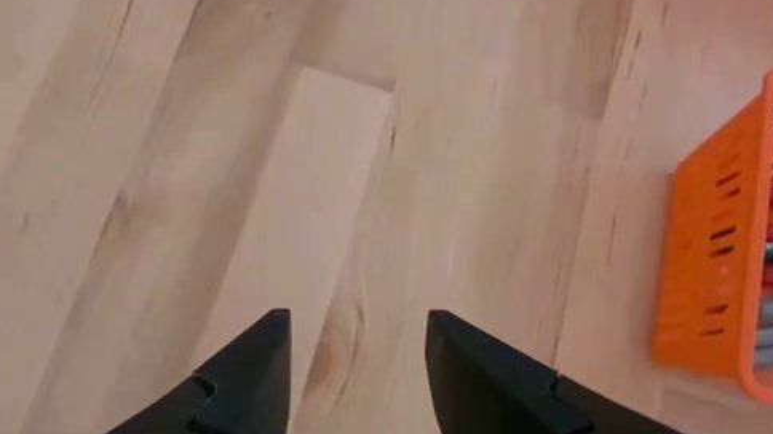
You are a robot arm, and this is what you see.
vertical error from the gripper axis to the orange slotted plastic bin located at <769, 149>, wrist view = 25 mm up
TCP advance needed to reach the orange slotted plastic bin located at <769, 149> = 73 mm
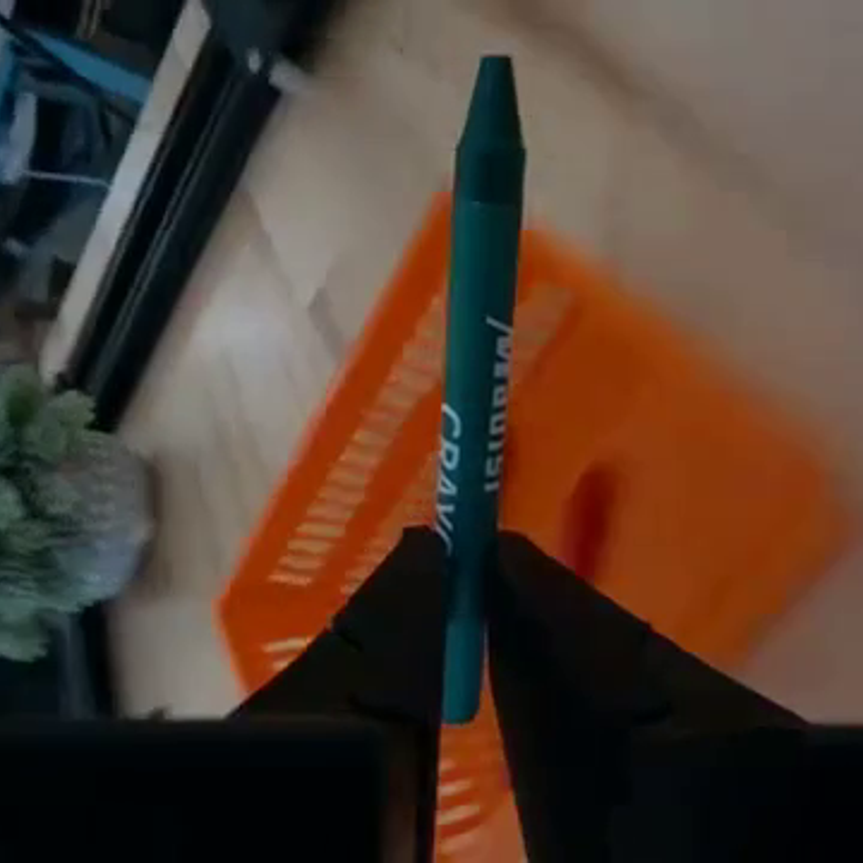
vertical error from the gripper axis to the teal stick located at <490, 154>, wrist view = 56 mm up
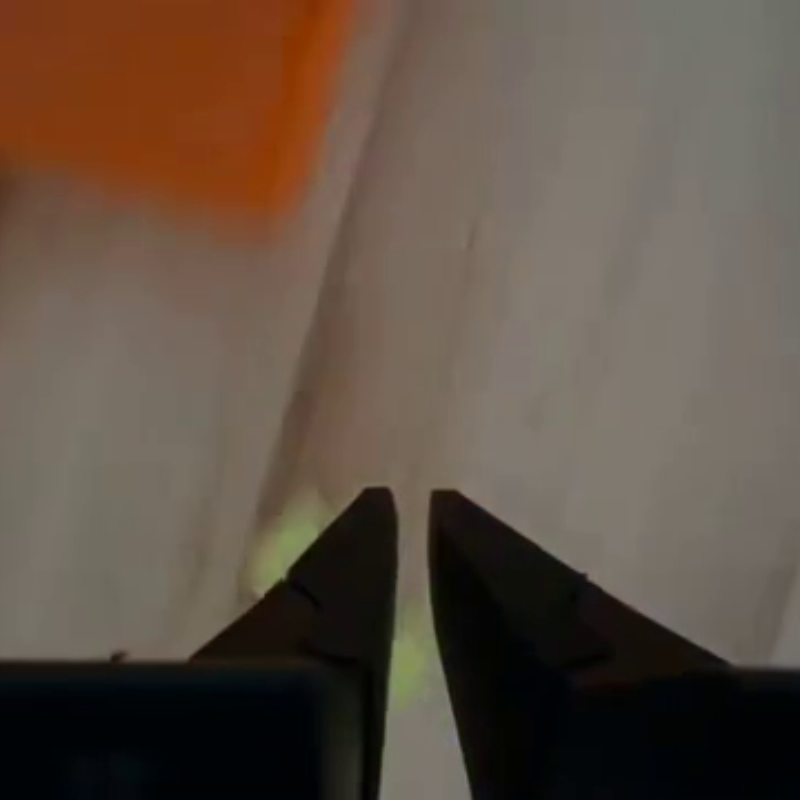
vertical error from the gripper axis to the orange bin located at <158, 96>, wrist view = 66 mm up
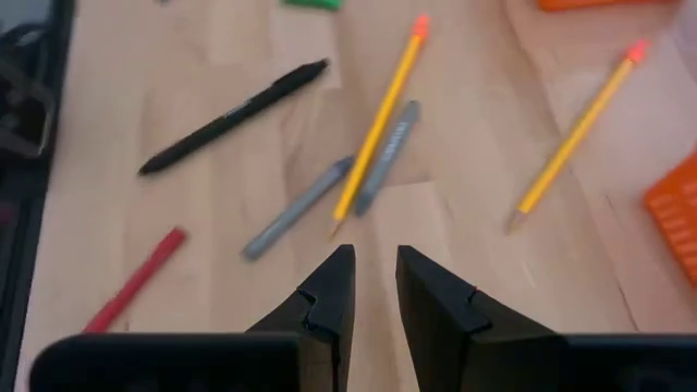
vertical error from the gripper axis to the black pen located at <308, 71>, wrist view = 52 mm up
